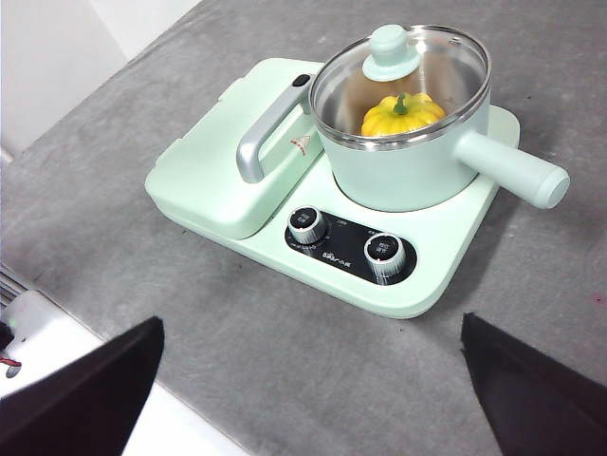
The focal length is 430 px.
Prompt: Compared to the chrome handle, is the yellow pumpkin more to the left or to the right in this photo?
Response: right

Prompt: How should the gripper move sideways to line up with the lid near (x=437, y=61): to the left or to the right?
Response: right

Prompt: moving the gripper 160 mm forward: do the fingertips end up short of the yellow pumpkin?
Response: yes

